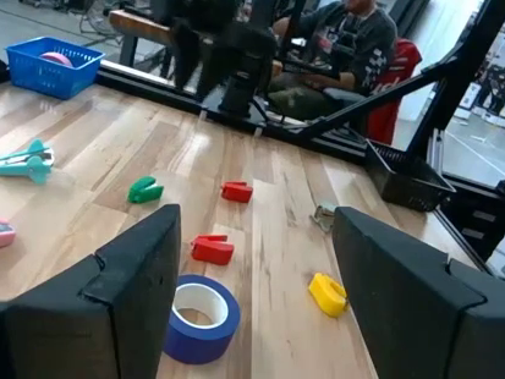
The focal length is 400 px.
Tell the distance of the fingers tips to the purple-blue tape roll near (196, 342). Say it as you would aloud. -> Twenty centimetres.
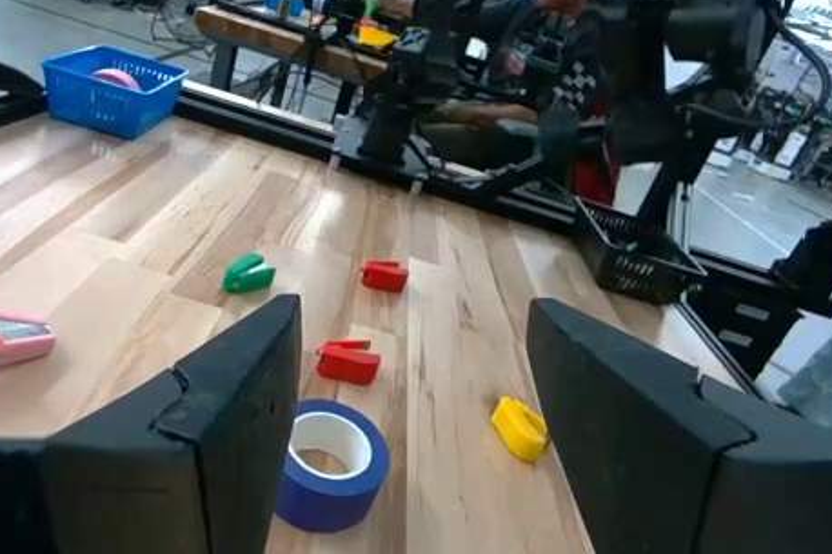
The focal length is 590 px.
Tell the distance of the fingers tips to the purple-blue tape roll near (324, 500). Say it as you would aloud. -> Twenty centimetres.
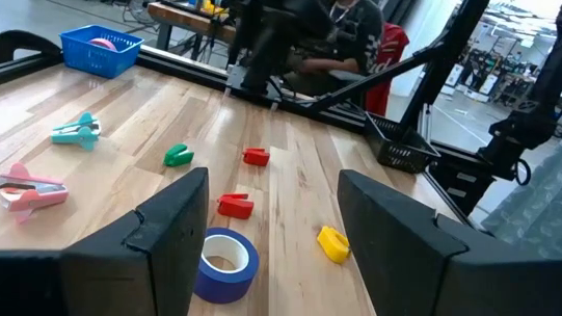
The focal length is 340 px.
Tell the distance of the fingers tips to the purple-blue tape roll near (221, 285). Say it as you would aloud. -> Twenty centimetres.
